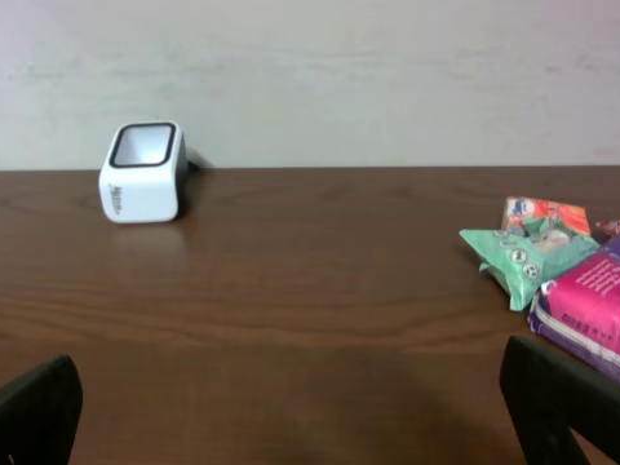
fingertip approach offset of the teal packet located at 525,260:
22.9 cm
the teal packet located at 525,260 left-right relation to gripper:
right
